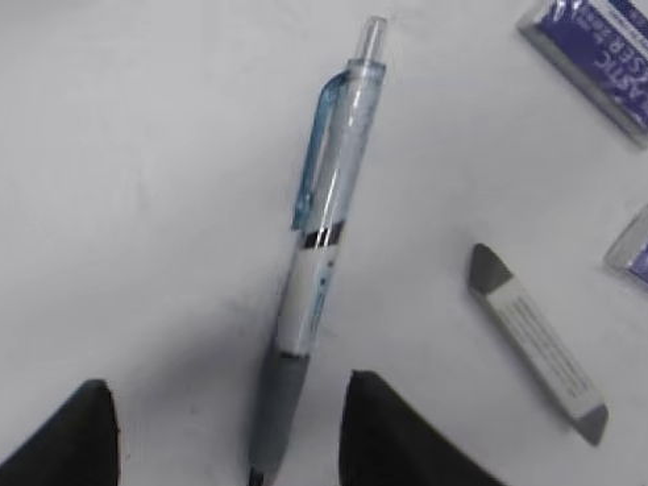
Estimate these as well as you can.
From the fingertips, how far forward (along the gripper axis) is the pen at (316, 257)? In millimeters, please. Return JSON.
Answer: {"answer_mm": 61}
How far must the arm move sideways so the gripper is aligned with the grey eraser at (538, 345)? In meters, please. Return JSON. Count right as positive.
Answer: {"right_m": 0.086}
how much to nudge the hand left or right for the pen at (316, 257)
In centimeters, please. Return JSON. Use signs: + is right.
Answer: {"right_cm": 2.4}
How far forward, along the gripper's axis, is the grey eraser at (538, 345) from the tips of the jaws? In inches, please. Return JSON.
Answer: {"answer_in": 2.2}
